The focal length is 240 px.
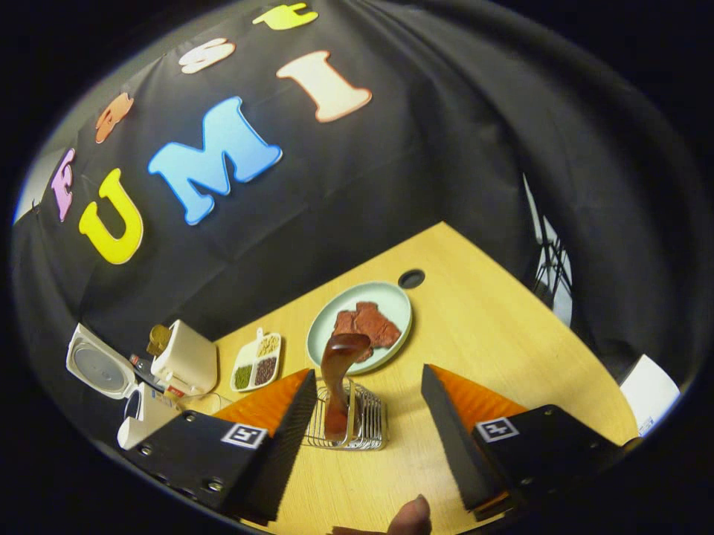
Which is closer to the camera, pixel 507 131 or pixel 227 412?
pixel 227 412

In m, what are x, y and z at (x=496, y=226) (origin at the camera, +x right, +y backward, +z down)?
(0.367, -0.546, -0.126)

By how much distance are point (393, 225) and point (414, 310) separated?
0.315 m

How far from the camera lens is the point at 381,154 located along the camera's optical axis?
51.6cm

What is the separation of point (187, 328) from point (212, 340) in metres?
0.224

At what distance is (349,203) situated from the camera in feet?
1.893

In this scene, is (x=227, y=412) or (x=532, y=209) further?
(x=532, y=209)

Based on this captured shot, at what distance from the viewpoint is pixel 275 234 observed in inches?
23.60

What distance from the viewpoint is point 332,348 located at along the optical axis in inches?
5.87

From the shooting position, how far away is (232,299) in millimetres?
665

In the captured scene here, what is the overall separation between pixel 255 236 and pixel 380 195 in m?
0.348

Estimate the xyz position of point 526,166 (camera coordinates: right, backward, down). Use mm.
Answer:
(377, -387, -262)

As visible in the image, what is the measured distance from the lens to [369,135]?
1.623ft

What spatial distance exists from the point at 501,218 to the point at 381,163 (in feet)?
1.138

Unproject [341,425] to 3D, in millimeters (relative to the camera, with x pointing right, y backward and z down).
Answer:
(-16, -181, 171)

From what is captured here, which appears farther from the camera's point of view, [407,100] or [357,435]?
[407,100]

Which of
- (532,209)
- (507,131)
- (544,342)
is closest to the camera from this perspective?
(544,342)

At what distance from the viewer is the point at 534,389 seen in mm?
171

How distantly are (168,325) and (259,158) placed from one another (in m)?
0.737

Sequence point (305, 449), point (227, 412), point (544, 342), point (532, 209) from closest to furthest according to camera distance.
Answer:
point (227, 412)
point (544, 342)
point (305, 449)
point (532, 209)

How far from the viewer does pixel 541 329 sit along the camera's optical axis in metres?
0.221

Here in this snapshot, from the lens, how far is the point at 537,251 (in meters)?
0.592

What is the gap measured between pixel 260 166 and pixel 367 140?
0.898ft
